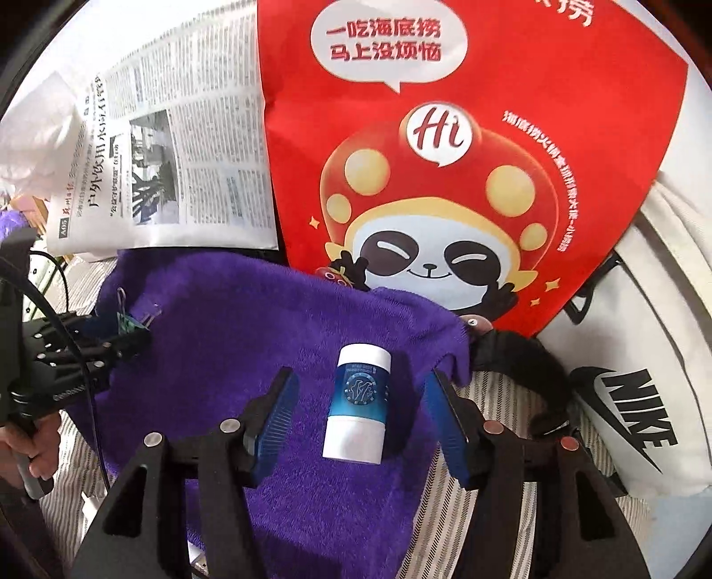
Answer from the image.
- purple towel pixel: (x=222, y=356)
- depth at pixel (x=151, y=242): 197 millimeters
